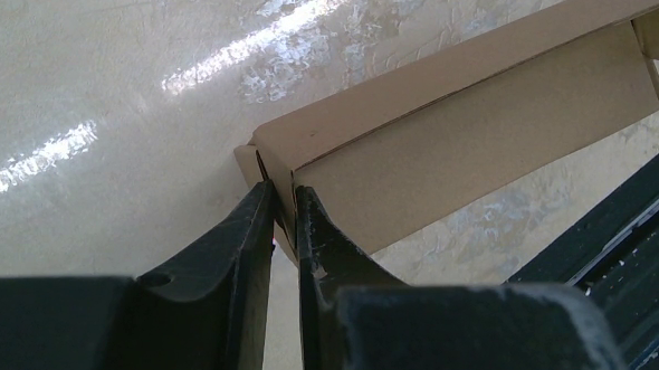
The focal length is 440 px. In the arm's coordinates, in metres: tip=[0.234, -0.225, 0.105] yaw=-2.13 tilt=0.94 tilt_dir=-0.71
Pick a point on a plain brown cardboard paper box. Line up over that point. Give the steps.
Plain brown cardboard paper box: pixel (397, 151)
Going straight down, the gripper lands at: (284, 193)
Error right in the picture ≈ 0.043 m
Error up in the picture ≈ 0.015 m
Picture right, in the arm's axes = (cos(yaw), sin(yaw)) = (cos(-2.13), sin(-2.13)) = (-0.531, -0.848)
Picture up, in the arm's axes = (-sin(yaw), cos(yaw)) = (0.848, -0.531)
Move = error right × picture right + error up × picture up = 0.043 × (-0.531, -0.848) + 0.015 × (0.848, -0.531) = (-0.010, -0.044) m
New position = tip + move = (0.234, -0.225) + (-0.010, -0.044) = (0.224, -0.269) m
Distance to move = √((-0.010)² + (-0.044)²) = 0.045 m
Lined up before moving (within 0.02 m)? 0.045 ≥ 0.02, so no
